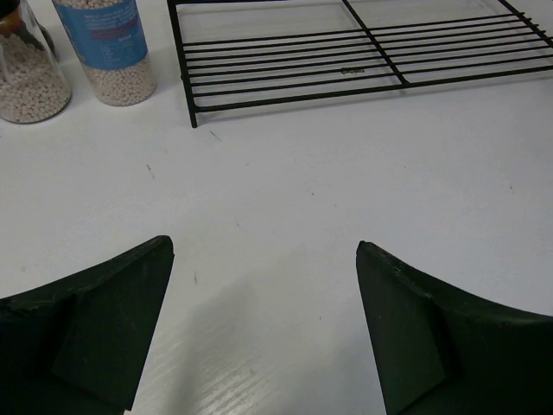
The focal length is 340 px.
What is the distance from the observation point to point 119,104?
1.029 feet

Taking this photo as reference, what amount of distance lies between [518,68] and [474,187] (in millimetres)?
210

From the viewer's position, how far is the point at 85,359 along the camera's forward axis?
0.085 m

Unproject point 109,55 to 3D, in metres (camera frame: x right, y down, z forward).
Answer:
(-0.137, -0.127, 0.276)

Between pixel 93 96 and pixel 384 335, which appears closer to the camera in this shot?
pixel 384 335

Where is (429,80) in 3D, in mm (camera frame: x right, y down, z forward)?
(167, -142, 368)

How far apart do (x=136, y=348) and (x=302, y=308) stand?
12.6 centimetres

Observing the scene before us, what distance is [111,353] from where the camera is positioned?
0.099m

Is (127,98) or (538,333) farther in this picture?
(127,98)

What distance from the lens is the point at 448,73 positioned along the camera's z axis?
1.242 ft

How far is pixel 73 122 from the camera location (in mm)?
301

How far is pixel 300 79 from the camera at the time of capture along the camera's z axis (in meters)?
0.353

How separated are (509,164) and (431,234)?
12.1cm

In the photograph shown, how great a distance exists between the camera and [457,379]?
2.67 inches

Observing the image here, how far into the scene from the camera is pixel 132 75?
29.8 cm

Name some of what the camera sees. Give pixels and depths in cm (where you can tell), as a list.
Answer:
- blue-labelled jar [108,47]: 27.0 cm
- wire rack [363,60]

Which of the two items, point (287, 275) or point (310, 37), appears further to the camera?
point (310, 37)

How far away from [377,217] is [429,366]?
193mm
